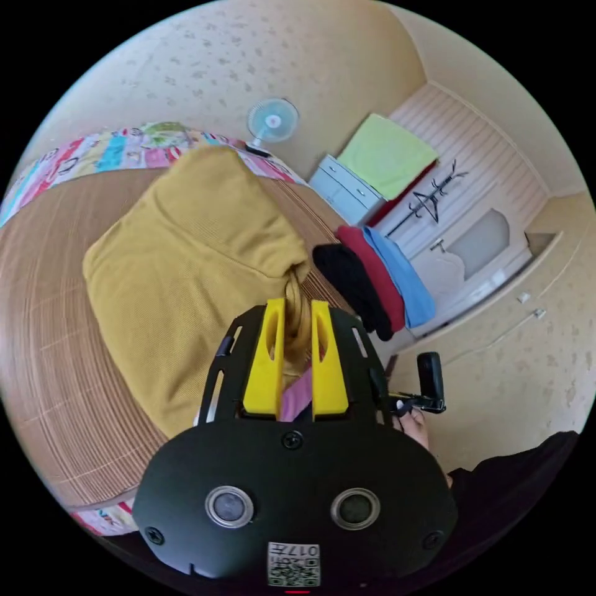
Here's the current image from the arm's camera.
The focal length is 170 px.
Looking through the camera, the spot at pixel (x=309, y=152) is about 1.4 m away.
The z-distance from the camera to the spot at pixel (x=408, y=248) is 1.8 m.
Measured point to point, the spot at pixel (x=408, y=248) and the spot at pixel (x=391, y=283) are 1.8 m apart.
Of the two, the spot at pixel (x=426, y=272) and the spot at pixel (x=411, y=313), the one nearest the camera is the spot at pixel (x=411, y=313).
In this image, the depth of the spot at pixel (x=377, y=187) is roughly 1.5 m.
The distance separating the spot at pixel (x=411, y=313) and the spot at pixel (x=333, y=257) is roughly 0.3 m.
